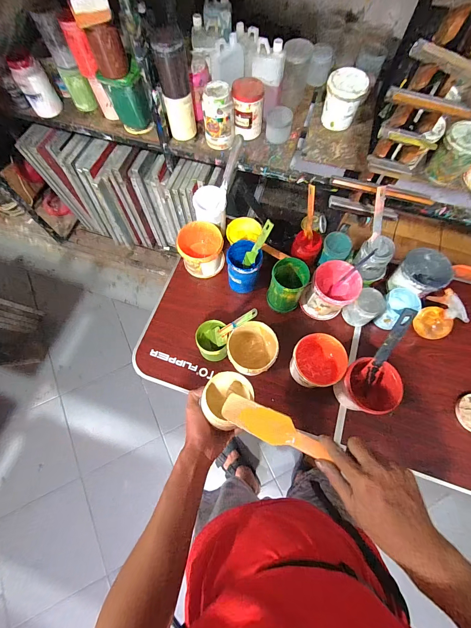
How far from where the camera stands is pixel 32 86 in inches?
37.16

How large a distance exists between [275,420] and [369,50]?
129.8 centimetres

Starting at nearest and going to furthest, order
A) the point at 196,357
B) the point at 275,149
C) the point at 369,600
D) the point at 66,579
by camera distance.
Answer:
the point at 369,600, the point at 196,357, the point at 275,149, the point at 66,579

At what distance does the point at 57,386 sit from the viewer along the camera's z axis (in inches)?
56.84

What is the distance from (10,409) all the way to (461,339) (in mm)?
1938

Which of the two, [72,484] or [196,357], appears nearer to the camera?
[196,357]

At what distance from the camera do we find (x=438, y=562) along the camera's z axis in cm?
28.6

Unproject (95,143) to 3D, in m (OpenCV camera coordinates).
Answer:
(-0.575, -0.704, 1.141)

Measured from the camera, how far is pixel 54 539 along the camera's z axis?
1182 millimetres

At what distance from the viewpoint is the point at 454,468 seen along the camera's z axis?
2.254 feet

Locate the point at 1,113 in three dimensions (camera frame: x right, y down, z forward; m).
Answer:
(-0.894, -0.767, 1.058)

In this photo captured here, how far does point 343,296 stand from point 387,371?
22.9cm

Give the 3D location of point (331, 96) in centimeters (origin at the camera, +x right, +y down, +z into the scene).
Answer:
(31.4, -71.0, 90.7)

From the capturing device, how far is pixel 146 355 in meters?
0.79

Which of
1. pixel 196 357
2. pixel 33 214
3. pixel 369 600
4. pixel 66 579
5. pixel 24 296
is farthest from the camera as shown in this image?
pixel 24 296

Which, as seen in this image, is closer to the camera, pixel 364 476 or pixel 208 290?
pixel 364 476

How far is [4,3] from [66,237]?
3.414ft

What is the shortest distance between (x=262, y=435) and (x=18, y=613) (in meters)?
1.49

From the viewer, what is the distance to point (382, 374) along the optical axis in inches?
27.24

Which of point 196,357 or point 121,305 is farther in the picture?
point 121,305

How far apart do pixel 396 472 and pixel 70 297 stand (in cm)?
177.0

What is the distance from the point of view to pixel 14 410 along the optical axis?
1394mm

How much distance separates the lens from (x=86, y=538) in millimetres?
1170
